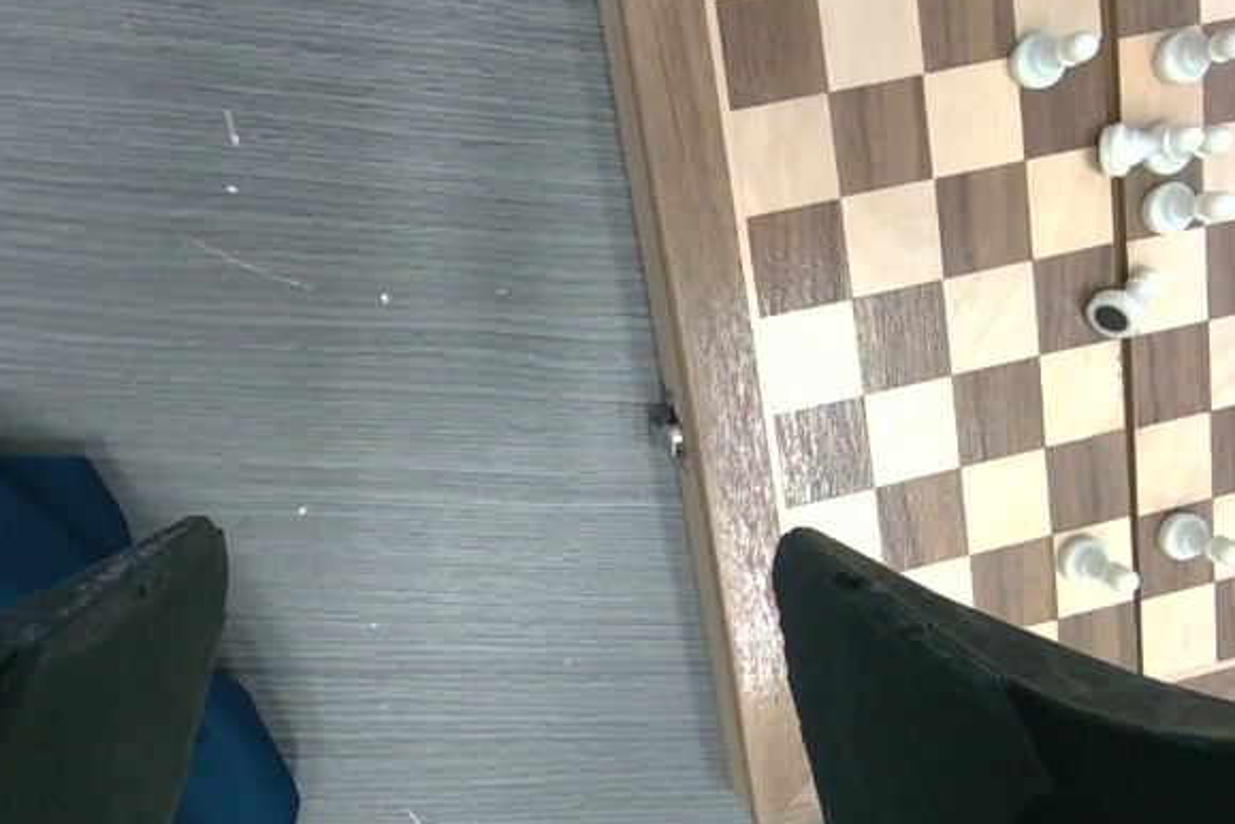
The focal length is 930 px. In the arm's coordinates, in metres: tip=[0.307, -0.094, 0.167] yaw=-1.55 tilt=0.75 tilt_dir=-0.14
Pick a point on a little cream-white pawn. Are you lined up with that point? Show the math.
Little cream-white pawn: pixel (1193, 50)
Where the gripper would land, going straight down: (435, 415)
Gap right in the image ≈ 0.224 m
Gap up in the image ≈ 0.111 m
Image right, in the arm's axes = (cos(yaw), sin(yaw)) = (cos(-1.55), sin(-1.55)) = (0.021, -1.000)
Image up, in the arm's axes = (-sin(yaw), cos(yaw)) = (1.000, 0.021)
Move = gap right · image right + gap up · image up = 0.224 · (0.021, -1.000) + 0.111 · (1.000, 0.021) = (0.116, -0.222) m
New position = tip + move = (0.307, -0.094) + (0.116, -0.222) = (0.423, -0.316) m
Distance to move = √(0.116² + (-0.222)²) = 0.250 m
Lined up (within 0.02 m)? 0.250 ≥ 0.02, so no
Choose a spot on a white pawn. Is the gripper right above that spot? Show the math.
White pawn: pixel (1041, 56)
Where the gripper would land, going straight down: (435, 415)
Gap right in the image ≈ 0.175 m
Gap up in the image ≈ 0.108 m
Image right, in the arm's axes = (cos(yaw), sin(yaw)) = (cos(-1.55), sin(-1.55)) = (0.021, -1.000)
Image up, in the arm's axes = (-sin(yaw), cos(yaw)) = (1.000, 0.021)
Move = gap right · image right + gap up · image up = 0.175 · (0.021, -1.000) + 0.108 · (1.000, 0.021) = (0.112, -0.173) m
New position = tip + move = (0.307, -0.094) + (0.112, -0.173) = (0.419, -0.267) m
Distance to move = √(0.112² + (-0.173)²) = 0.206 m
Lined up (within 0.02 m)? 0.206 ≥ 0.02, so no
